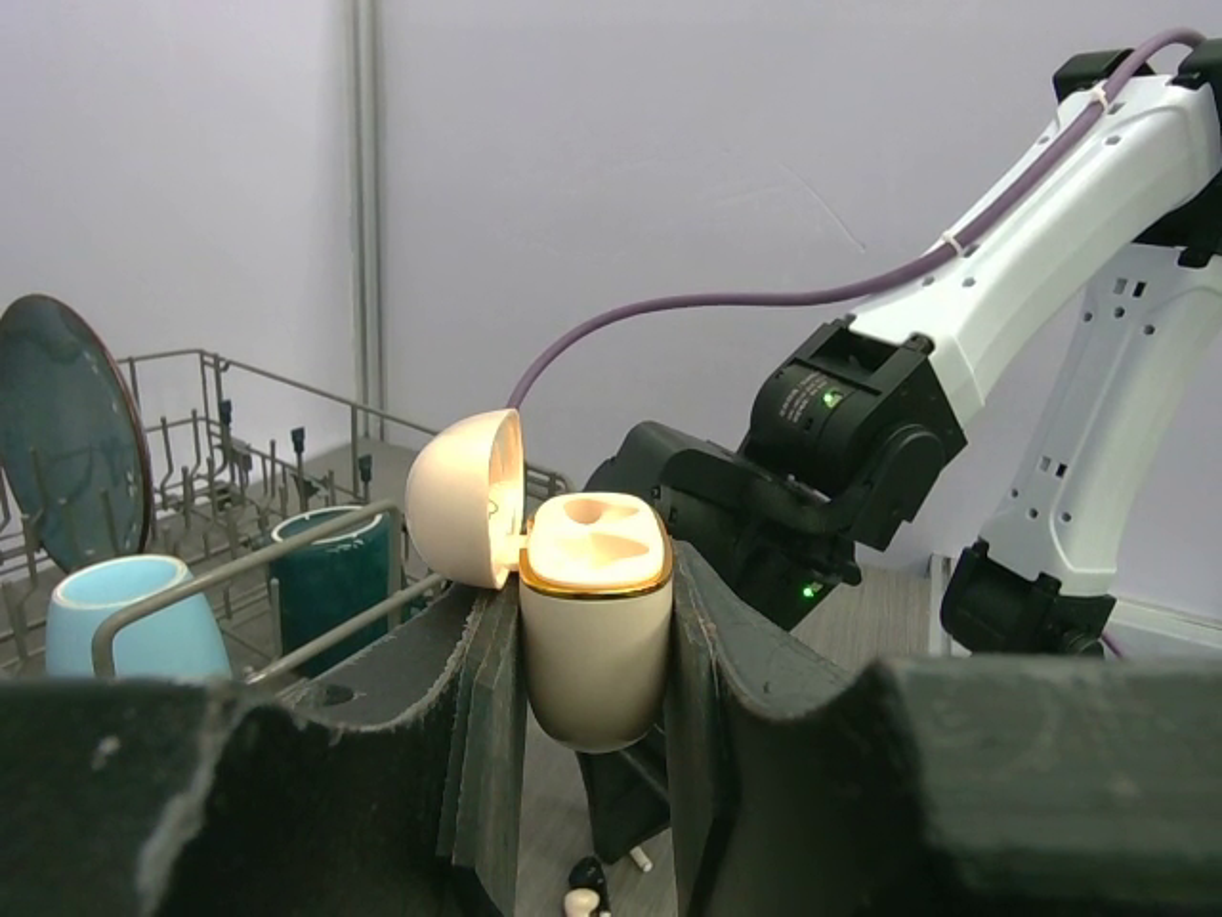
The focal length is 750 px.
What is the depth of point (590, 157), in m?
0.798
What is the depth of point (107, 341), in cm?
67.3
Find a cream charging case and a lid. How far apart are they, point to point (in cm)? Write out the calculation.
Cream charging case: pixel (592, 562), depth ≈ 10.6 cm
Lid: pixel (464, 501), depth ≈ 9.8 cm
Difference across the image ≈ 1.9 cm
Depth difference = 10.6 - 9.8 = 0.8 cm
Total distance = √(difference across the image² + depth difference²) = √(1.9² + 0.8²) = 2.1 cm
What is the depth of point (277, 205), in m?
0.813
